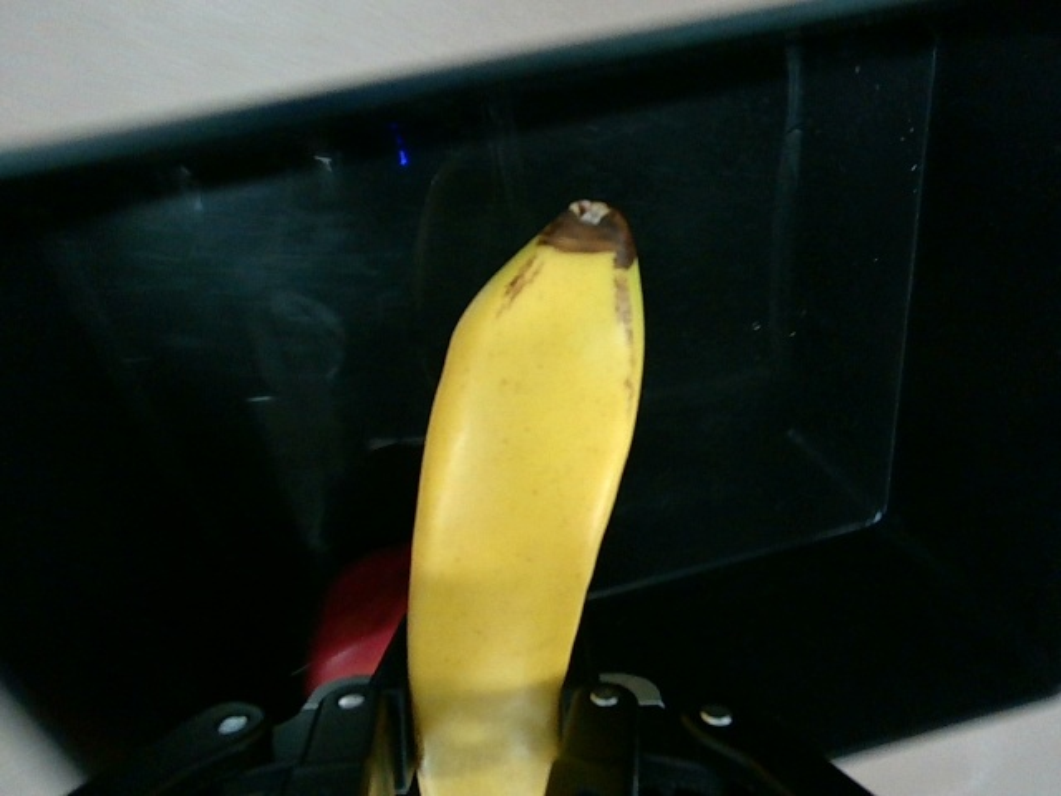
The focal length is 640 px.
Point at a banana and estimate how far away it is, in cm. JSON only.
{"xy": [539, 388], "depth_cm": 10.2}
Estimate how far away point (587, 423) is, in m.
0.103
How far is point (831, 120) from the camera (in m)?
0.227
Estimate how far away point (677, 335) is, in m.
0.254
